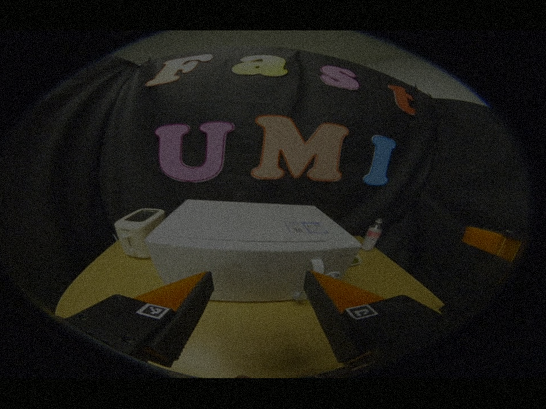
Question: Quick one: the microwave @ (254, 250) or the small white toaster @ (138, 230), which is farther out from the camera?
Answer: the small white toaster

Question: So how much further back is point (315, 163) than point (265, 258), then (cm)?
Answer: 36.0 centimetres

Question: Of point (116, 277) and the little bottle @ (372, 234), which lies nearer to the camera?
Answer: point (116, 277)

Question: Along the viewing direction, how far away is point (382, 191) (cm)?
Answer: 73.3 centimetres

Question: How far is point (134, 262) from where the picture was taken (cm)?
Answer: 46.4 centimetres

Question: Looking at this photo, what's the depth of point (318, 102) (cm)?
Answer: 56.9 centimetres

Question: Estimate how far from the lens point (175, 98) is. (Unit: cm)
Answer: 52.1 centimetres

